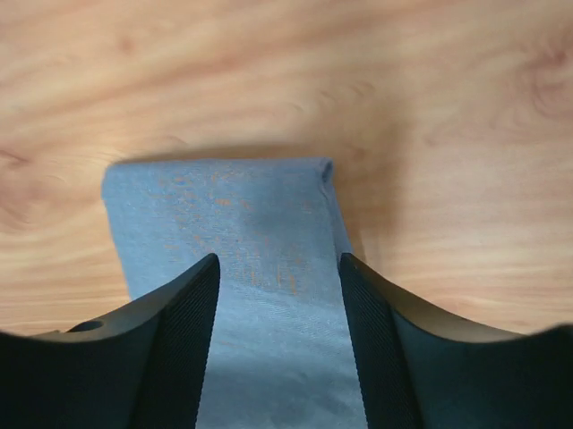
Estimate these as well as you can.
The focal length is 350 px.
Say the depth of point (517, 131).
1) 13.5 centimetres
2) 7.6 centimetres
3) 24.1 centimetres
1
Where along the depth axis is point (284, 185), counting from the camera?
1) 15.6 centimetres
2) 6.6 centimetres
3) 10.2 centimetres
1
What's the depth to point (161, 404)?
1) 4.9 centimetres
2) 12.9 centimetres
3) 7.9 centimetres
3
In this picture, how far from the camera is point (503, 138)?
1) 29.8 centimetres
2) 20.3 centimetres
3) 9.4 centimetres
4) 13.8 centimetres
4
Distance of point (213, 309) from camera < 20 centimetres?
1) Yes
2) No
1
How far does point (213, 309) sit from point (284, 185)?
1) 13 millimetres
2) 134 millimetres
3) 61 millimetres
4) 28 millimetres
3
